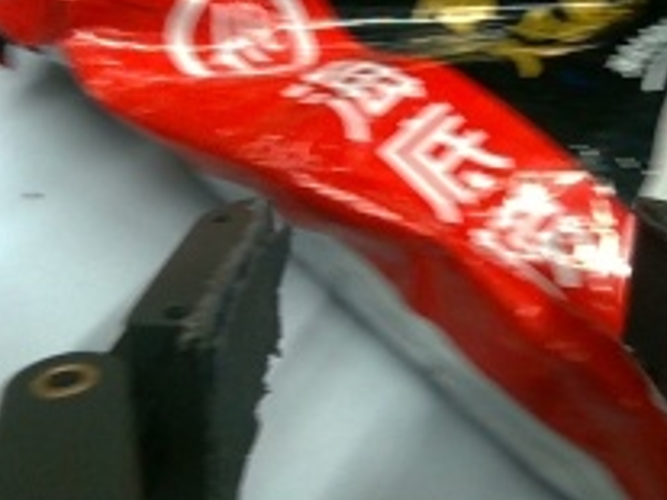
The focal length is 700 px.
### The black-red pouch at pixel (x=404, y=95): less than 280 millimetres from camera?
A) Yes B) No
A

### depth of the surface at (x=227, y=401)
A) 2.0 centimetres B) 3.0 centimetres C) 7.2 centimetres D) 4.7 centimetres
C

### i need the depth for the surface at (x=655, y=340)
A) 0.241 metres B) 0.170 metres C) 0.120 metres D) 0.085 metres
D

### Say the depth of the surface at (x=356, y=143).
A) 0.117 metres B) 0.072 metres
A

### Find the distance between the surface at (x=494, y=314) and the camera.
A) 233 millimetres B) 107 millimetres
B

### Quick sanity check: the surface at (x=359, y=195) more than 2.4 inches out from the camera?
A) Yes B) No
A

